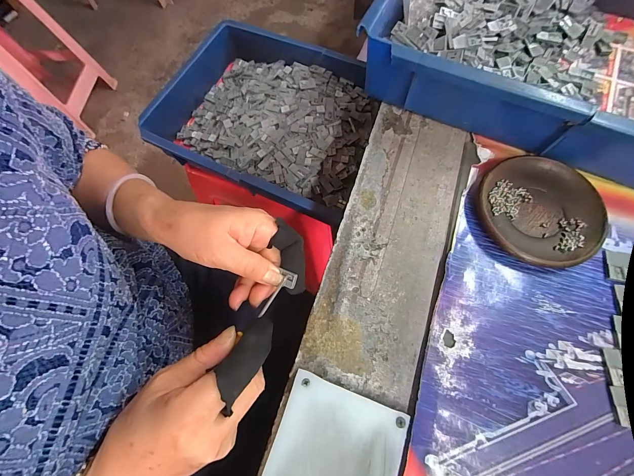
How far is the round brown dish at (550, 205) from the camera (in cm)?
28.7
